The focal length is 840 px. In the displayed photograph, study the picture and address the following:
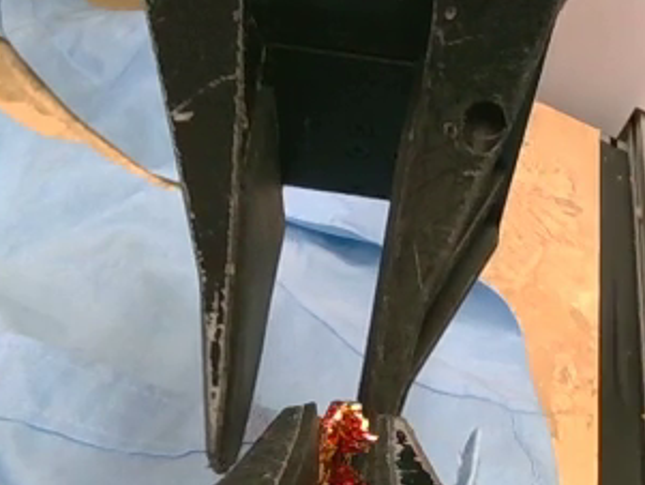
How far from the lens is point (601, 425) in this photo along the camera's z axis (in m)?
0.437

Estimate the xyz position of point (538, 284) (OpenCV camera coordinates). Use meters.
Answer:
(0.136, 0.026, 0.514)

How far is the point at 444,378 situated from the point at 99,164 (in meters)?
0.214

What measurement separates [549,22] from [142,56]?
0.365 m

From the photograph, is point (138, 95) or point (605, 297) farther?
point (605, 297)

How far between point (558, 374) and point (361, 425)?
333mm

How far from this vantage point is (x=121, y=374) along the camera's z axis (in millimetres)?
357

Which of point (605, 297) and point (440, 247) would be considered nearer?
point (440, 247)

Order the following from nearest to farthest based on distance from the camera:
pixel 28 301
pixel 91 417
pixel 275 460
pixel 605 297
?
pixel 275 460 → pixel 91 417 → pixel 28 301 → pixel 605 297

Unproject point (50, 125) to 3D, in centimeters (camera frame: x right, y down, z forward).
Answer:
(-14.9, -6.4, 48.0)

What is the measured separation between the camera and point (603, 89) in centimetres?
75.5

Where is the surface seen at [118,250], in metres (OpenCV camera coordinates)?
(-0.098, 0.004, 0.414)

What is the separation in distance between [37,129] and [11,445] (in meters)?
0.211

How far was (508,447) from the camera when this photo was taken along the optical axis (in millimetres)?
390

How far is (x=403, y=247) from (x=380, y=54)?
1.79 inches

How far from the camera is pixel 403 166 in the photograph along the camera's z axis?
0.522 ft

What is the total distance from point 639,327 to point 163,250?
0.301m

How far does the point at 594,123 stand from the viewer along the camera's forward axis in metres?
0.775

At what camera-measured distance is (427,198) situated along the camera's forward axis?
6.24 inches

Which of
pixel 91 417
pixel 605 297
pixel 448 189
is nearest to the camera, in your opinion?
pixel 448 189

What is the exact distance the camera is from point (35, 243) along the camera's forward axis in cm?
40.2

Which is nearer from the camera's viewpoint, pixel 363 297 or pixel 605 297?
pixel 363 297

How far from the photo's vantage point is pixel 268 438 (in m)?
0.126
